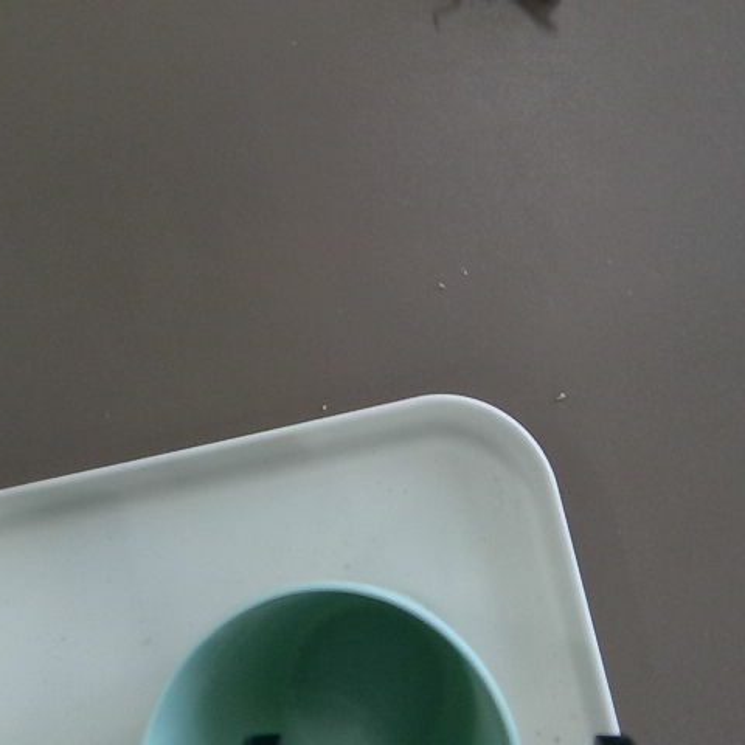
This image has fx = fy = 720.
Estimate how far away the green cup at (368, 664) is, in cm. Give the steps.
True size: about 8.8 cm
Edge pixels: (182, 664), (481, 664)
Size in pixels = 481 - 182 = 299 px
Distance from the camera = focal length * true size / size in pixels = 720 * 8.8 / 299 = 21.2 cm
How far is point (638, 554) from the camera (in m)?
0.220
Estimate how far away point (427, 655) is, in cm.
21.8
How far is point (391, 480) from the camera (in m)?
0.228
